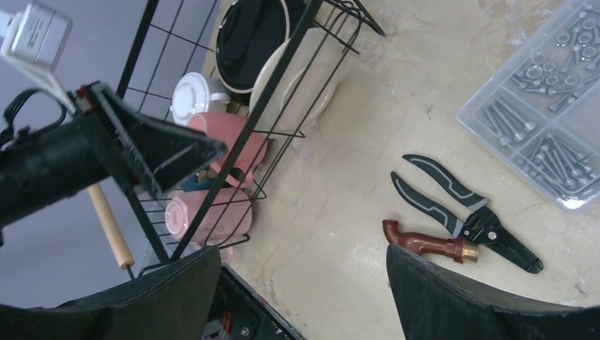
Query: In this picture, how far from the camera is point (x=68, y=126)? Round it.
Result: about 25cm
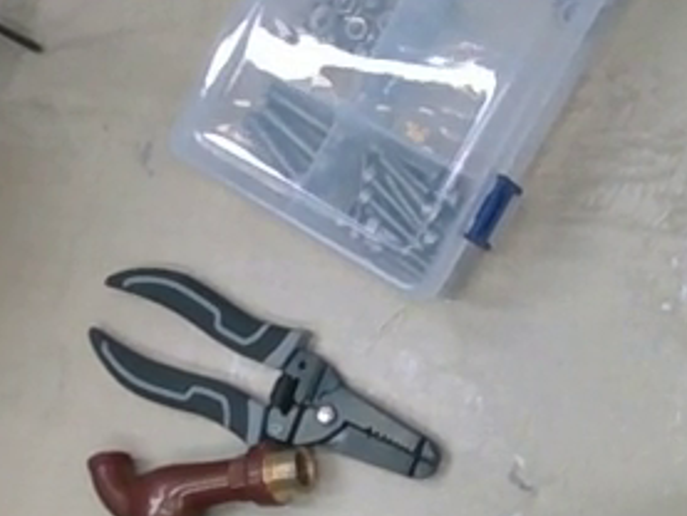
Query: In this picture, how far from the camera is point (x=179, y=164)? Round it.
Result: about 50cm
